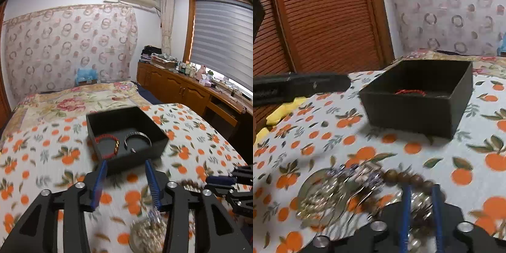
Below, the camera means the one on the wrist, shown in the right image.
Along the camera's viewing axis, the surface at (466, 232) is 0.06 m out.
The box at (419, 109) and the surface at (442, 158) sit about 0.06 m from each other.
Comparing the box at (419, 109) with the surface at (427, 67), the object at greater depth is the surface at (427, 67).
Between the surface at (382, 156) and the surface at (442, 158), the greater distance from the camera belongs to the surface at (382, 156).
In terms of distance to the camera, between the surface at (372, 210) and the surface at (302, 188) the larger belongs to the surface at (302, 188).
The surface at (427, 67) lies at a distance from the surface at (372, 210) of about 0.24 m.
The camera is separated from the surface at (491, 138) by 0.19 m.
